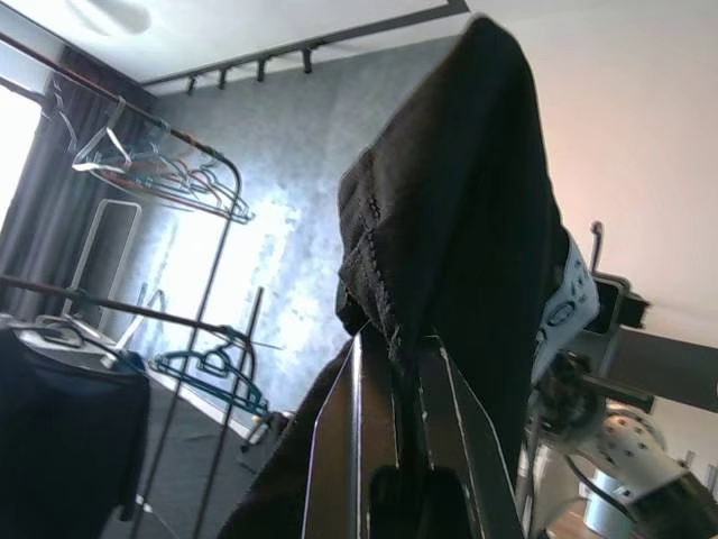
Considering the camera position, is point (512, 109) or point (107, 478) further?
point (107, 478)

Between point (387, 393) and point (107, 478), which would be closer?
point (387, 393)

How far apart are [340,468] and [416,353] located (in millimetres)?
27

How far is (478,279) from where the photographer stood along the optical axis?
0.111 meters

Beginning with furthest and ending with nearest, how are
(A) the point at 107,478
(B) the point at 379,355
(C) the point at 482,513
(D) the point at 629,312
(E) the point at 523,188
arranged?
(A) the point at 107,478 > (D) the point at 629,312 > (E) the point at 523,188 > (B) the point at 379,355 > (C) the point at 482,513

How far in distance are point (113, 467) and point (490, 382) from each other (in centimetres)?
91.5

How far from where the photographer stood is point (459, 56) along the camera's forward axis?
128 mm

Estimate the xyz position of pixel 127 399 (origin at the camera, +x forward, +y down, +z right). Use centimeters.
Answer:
(83.1, 24.5, -43.2)

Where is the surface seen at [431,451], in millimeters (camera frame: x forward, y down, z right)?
(66, 27, 10)

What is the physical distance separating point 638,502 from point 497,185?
373mm

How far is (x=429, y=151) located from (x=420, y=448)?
6.3cm

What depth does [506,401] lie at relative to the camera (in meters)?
0.111

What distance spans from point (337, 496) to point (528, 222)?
81mm

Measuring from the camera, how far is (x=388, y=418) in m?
0.072

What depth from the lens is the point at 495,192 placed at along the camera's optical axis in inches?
4.60

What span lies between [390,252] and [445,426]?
0.040 m

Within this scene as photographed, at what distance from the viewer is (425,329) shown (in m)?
0.094

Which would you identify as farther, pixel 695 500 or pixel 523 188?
pixel 695 500

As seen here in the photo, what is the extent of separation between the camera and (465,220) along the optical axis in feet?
0.355

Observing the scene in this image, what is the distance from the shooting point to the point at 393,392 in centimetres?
7.7

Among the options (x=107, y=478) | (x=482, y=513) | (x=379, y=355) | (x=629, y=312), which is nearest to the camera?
(x=482, y=513)

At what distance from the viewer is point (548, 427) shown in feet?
1.096

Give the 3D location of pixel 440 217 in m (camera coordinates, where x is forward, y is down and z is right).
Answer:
(0.101, -0.011, 0.018)
